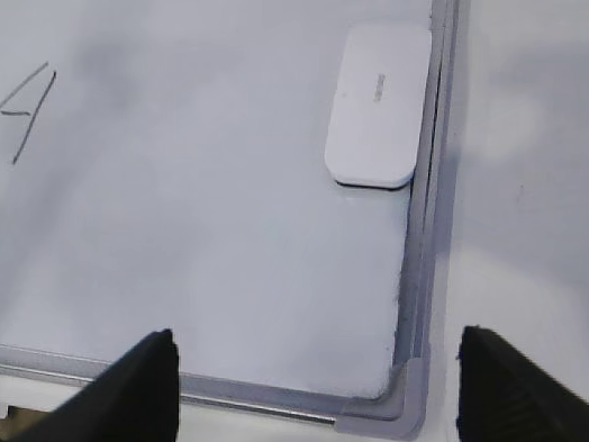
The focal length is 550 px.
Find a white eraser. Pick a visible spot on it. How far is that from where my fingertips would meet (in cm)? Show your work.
Where the fingertips would meet: pixel (316, 365), depth ≈ 12.1 cm
White eraser: pixel (375, 123), depth ≈ 36.5 cm
Ahead = object depth − fingertip depth = 36.5 − 12.1 = 24.4 cm
Right of the fingertips ≈ 3.7 cm
Down from the fingertips ≈ -10.9 cm
Distance = √(ahead² + right² + down²) = √(24.4² + 3.7² + (-10.9)²) = 27.0 cm
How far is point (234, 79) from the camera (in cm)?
43.1
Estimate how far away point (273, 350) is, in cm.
34.1
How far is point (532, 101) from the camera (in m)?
0.40
